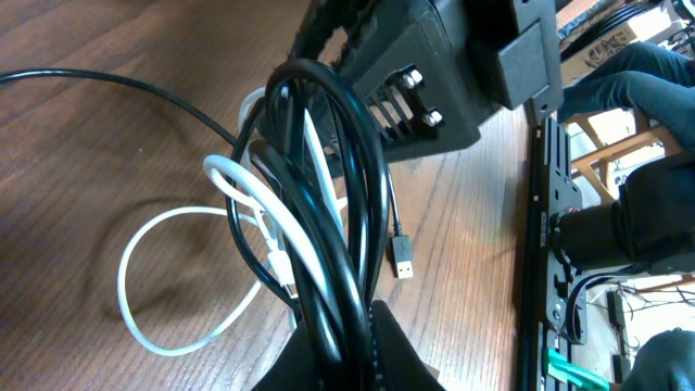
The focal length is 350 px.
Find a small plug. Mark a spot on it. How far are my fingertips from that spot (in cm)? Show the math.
Where the fingertips would meet: pixel (346, 320), depth ~ 9.5 cm
Small plug: pixel (402, 250), depth ~ 28.6 cm
Forward = object depth - fingertip depth = 28.6 - 9.5 = 19.1 cm
Right of the fingertips ~ 4.3 cm
Down from the fingertips ~ 1.0 cm
Distance = sqrt(forward**2 + right**2 + down**2) = sqrt(19.1**2 + 4.3**2 + 1.0**2) = 19.6 cm
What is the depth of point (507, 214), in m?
0.397
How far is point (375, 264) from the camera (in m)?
0.082
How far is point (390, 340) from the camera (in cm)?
7.1
